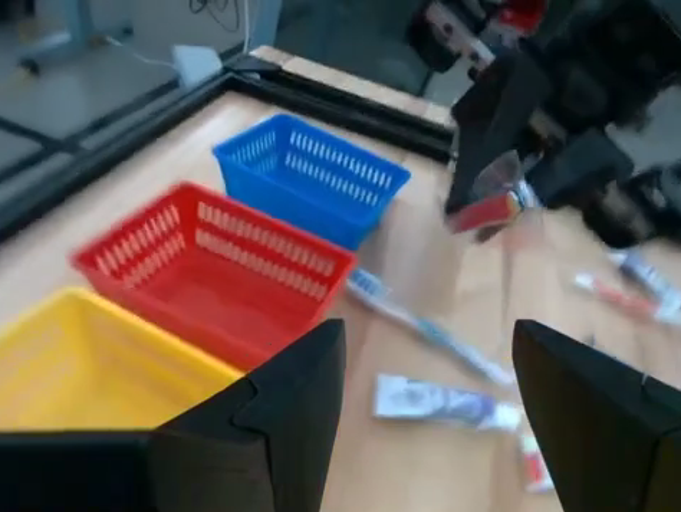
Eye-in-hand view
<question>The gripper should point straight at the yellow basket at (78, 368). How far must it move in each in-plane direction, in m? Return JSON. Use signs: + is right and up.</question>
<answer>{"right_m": -0.200, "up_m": -0.100}</answer>
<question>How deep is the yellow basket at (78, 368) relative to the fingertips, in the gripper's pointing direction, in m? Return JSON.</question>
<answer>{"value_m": 0.143}</answer>
